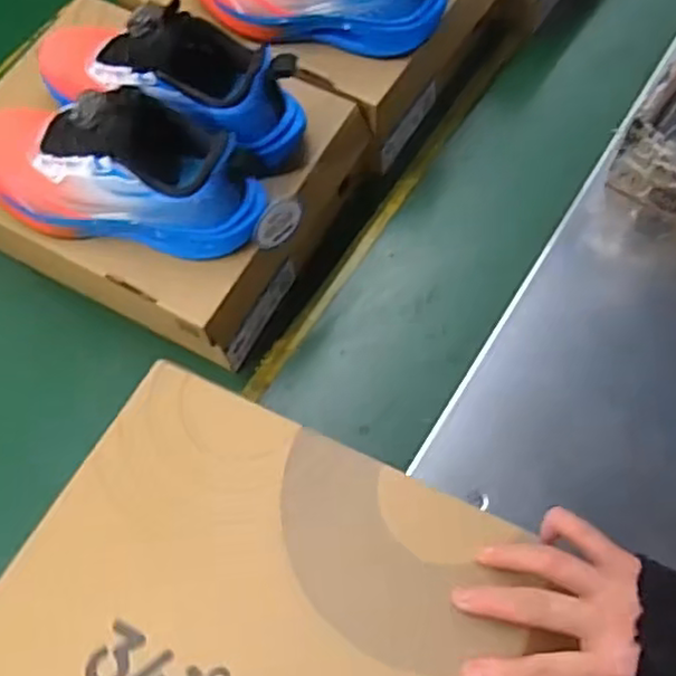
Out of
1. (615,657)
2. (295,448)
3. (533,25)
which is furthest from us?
(533,25)

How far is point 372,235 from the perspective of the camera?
718 mm

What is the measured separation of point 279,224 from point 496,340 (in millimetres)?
212

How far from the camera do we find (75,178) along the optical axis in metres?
0.545

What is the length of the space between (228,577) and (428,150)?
1.552 ft

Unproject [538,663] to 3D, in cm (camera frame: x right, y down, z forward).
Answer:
(10.5, 17.0, 39.6)

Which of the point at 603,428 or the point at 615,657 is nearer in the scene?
the point at 615,657

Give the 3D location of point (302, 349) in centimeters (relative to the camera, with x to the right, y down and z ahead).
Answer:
(-3.2, 1.0, 68.1)

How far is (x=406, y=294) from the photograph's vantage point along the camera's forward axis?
0.685 metres

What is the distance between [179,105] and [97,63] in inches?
3.68

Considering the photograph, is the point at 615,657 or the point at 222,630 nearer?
the point at 615,657

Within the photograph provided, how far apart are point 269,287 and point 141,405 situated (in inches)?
7.39

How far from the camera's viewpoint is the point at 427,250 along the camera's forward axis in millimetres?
701

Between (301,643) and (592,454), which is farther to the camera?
(592,454)

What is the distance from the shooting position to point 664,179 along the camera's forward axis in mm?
621

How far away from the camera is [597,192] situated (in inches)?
27.42

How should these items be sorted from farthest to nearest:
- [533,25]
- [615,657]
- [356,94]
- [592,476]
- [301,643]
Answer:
[533,25]
[356,94]
[592,476]
[301,643]
[615,657]

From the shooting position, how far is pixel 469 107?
30.46 inches

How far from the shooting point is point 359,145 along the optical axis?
2.169ft

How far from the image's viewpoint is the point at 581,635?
0.392 metres

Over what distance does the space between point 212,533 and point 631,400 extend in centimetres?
35.2

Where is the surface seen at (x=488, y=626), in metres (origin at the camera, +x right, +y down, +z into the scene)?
(0.084, 0.159, 0.416)

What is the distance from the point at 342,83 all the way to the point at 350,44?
3.5 cm
